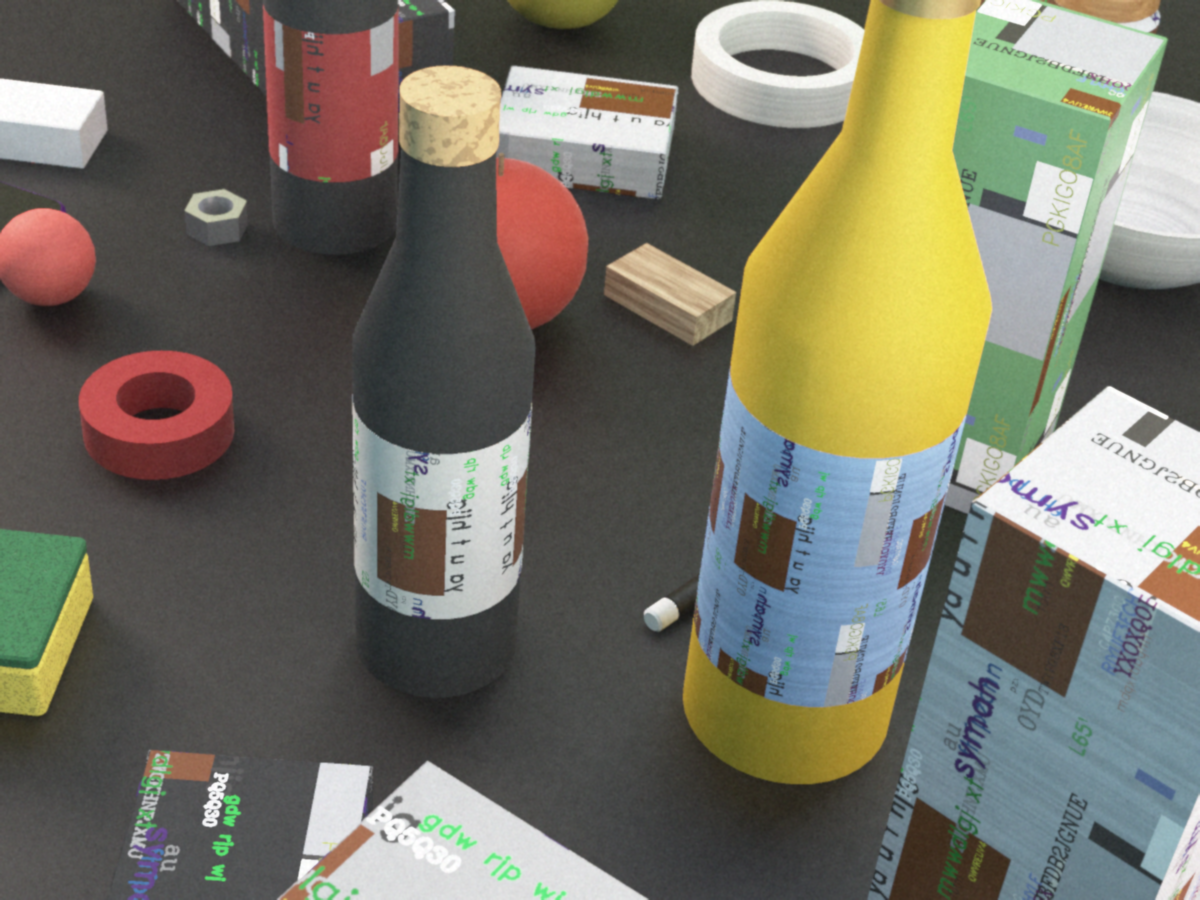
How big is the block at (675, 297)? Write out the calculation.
Actual size ≈ 5.9 cm
Edges: (613, 263), (724, 324)
Size in pixels = √((724 - 613)² + (324 - 263)²) = 127 px
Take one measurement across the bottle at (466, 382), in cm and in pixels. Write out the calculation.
Actual size ≈ 5.8 cm
Edges: (353, 382), (532, 382)
Size in pixels = 532 - 353 = 179 px
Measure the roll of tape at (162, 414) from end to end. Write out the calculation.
Actual size ≈ 6.0 cm
Edges: (81, 420), (232, 410)
Size in pixels = √((232 - 81)² + (420 - 410)²) = 151 px
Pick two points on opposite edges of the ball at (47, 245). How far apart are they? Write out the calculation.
Actual size ≈ 4.2 cm
Edges: (47, 209), (47, 305)
Size in pixels = 305 - 209 = 96 px
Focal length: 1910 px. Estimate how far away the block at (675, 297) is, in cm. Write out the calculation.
Depth = focal length · actual size / size in pixels = 1910 · 5.9 / 127 = 88.7 cm
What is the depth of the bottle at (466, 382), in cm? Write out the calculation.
Depth = focal length · actual size / size in pixels = 1910 · 5.8 / 179 = 61.9 cm
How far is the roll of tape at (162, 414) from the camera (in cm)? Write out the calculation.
Depth = focal length · actual size / size in pixels = 1910 · 6.0 / 151 = 75.9 cm
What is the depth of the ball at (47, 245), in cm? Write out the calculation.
Depth = focal length · actual size / size in pixels = 1910 · 4.2 / 96 = 83.6 cm
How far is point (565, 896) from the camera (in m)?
0.43
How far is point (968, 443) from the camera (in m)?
0.77
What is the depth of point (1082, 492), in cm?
47.2
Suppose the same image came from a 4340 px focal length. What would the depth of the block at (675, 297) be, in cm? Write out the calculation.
Depth = focal length · actual size / size in pixels = 4340 · 5.9 / 127 = 201.6 cm
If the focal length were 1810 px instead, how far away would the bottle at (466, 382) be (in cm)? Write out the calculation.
Depth = focal length · actual size / size in pixels = 1810 · 5.8 / 179 = 58.6 cm
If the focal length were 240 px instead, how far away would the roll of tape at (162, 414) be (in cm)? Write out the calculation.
Depth = focal length · actual size / size in pixels = 240 · 6.0 / 151 = 9.5 cm
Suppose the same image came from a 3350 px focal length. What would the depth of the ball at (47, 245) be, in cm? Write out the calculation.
Depth = focal length · actual size / size in pixels = 3350 · 4.2 / 96 = 146.6 cm
